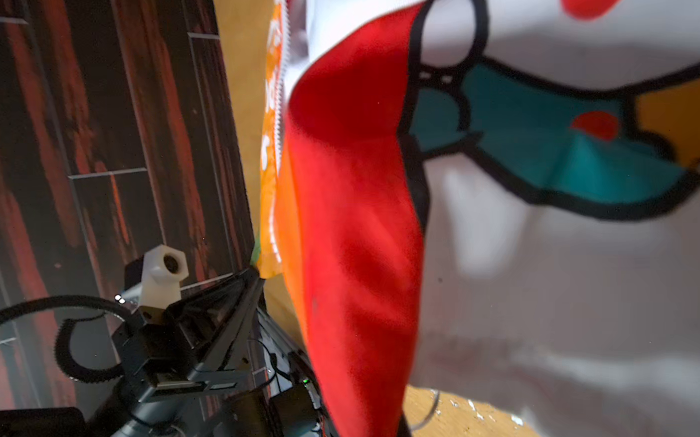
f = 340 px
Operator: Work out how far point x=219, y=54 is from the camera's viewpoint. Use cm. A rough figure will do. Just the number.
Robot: 70
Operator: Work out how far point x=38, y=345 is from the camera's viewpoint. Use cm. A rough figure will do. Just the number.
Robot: 60
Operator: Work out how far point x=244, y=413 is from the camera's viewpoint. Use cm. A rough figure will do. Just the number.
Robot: 44
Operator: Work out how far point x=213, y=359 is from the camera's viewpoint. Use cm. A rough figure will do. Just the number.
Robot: 28
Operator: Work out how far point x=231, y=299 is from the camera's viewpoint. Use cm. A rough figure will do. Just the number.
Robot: 30
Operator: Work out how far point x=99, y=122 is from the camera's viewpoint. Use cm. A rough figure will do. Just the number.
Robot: 61
